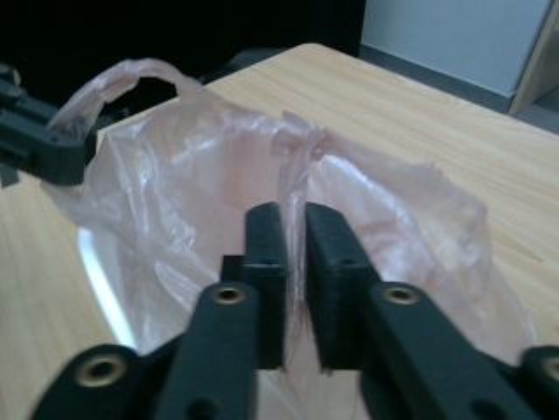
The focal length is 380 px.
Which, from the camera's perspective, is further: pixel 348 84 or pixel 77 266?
pixel 348 84

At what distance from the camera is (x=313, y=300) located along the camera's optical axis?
0.083 m

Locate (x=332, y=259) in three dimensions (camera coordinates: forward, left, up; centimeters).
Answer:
(7.7, -1.1, -1.0)

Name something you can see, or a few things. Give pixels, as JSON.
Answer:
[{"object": "film", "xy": [376, 202]}]

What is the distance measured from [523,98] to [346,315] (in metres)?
1.702

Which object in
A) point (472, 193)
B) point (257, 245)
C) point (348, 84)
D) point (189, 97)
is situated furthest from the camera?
point (348, 84)

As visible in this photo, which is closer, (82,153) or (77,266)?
(82,153)

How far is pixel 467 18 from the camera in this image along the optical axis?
141.7cm

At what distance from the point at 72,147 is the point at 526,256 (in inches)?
13.97

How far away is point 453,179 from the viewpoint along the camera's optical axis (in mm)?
406

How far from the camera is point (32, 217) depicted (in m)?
0.401

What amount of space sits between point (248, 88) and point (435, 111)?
0.869 feet

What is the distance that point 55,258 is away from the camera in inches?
14.17

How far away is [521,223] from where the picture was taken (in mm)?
361

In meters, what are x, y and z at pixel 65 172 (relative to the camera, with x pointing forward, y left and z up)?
(0.164, 0.096, 0.017)

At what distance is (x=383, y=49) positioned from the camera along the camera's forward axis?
174.4cm

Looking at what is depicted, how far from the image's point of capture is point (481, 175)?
1.344ft

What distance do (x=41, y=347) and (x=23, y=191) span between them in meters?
0.223
